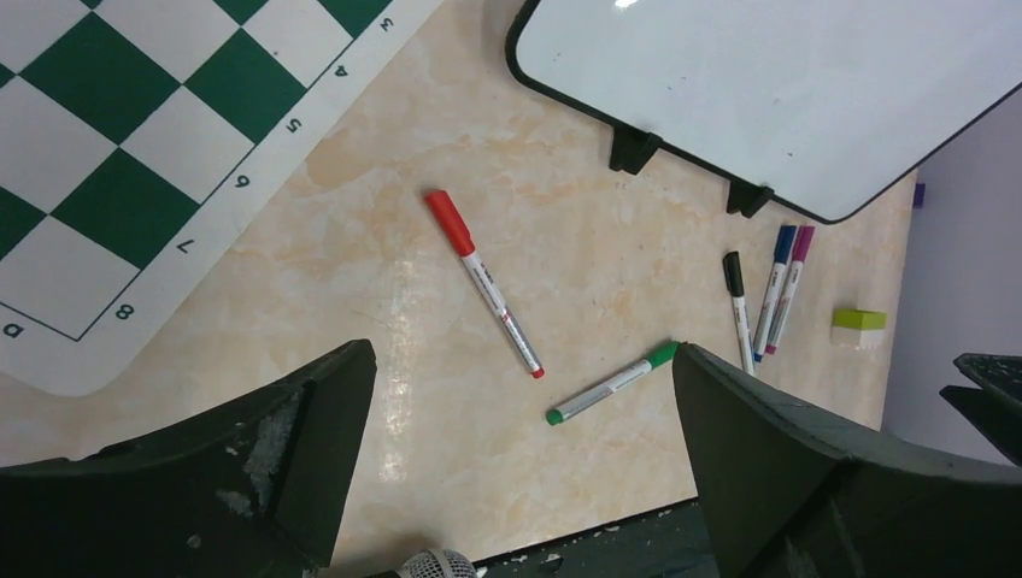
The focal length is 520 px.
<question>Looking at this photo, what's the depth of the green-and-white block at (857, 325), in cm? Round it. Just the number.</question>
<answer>59</answer>
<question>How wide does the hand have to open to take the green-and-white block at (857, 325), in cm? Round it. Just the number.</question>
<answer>4</answer>
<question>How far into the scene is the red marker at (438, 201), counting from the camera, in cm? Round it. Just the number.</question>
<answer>29</answer>
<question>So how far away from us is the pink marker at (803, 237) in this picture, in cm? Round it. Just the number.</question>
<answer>53</answer>
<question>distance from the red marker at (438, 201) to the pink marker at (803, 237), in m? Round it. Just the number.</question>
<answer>0.42</answer>
